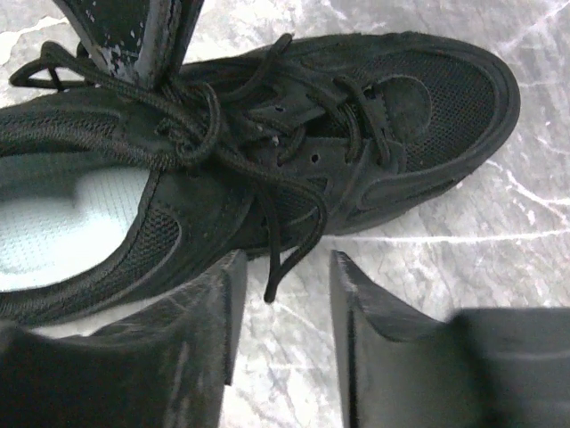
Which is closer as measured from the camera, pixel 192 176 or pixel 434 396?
pixel 434 396

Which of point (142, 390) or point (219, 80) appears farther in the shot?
point (219, 80)

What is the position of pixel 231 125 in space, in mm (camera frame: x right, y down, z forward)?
(-17, -29, 125)

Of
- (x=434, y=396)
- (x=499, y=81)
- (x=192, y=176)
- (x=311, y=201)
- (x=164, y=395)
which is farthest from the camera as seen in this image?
(x=499, y=81)

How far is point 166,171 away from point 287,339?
0.138 meters

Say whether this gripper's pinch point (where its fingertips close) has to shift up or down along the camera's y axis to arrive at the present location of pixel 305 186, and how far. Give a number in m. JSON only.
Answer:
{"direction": "up", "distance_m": 0.028}

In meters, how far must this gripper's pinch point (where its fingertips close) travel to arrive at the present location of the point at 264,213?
0.023

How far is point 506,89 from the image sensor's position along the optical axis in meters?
0.173

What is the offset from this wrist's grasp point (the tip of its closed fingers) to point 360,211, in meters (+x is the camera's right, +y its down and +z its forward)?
(0.031, -0.019, 0.015)

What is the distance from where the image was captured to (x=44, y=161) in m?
0.154

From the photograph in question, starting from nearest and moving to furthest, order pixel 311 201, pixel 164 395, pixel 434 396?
pixel 434 396, pixel 164 395, pixel 311 201

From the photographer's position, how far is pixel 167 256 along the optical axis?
0.126 metres

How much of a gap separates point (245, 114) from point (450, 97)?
0.091 meters

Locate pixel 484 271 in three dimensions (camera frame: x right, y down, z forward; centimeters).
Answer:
(12.6, 3.6, 23.6)

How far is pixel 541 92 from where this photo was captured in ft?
0.794

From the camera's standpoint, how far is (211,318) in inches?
3.67

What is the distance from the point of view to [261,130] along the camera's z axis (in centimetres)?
13.1

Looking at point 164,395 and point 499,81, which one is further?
point 499,81

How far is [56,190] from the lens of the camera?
0.516 feet

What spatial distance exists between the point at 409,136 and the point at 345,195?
0.037 m

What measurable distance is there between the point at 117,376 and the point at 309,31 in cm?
21.9

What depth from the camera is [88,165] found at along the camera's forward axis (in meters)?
0.157

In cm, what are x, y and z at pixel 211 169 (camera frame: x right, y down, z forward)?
(-2.3, -1.4, 12.2)

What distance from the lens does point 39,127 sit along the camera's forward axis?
0.389 feet

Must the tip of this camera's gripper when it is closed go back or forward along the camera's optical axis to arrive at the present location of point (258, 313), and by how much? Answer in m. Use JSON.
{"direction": "forward", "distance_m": 0.070}

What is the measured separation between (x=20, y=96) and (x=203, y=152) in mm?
156

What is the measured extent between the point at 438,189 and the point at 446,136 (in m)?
0.031
